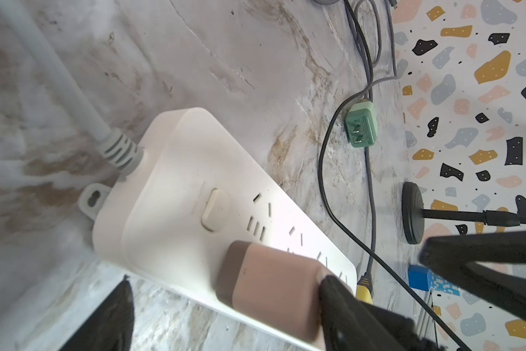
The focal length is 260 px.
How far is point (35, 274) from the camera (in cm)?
9.8
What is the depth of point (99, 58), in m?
0.12
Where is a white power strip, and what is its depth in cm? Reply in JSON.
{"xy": [150, 235], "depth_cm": 9.4}
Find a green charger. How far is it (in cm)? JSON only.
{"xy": [361, 124], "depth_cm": 30.6}
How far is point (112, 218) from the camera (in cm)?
9.4
